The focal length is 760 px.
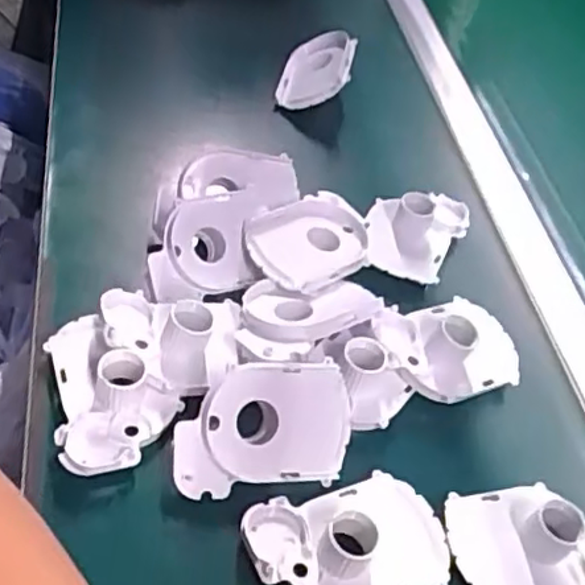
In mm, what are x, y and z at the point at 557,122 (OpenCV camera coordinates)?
(420, -270, 1216)

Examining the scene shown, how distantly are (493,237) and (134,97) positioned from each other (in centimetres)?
49.4

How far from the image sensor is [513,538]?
0.410m

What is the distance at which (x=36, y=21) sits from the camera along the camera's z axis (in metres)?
0.987

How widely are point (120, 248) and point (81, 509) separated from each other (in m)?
0.195

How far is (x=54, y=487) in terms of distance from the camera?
39.5 cm

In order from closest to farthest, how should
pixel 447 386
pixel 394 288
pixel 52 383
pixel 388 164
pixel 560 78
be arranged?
pixel 52 383
pixel 447 386
pixel 394 288
pixel 388 164
pixel 560 78

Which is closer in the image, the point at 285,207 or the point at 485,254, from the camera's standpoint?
the point at 285,207

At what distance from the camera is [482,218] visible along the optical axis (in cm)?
62.6

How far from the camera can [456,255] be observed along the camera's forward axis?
55.8 cm

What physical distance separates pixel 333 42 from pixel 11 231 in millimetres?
387

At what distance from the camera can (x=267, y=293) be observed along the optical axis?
480 millimetres

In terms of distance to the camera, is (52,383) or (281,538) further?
(52,383)

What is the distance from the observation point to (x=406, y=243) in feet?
1.812

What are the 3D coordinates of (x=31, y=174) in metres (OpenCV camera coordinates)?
(-0.291, -0.131, 0.840)

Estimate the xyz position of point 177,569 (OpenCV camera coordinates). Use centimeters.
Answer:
(-5.8, 13.9, 37.6)

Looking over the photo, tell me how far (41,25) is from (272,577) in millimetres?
848

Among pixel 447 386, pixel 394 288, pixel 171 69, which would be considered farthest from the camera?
pixel 171 69

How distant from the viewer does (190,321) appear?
0.436 m

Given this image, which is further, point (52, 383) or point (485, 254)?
point (485, 254)

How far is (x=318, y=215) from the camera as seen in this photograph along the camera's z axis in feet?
1.732

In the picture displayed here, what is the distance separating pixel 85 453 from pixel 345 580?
0.149m

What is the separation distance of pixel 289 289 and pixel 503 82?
99.2 cm
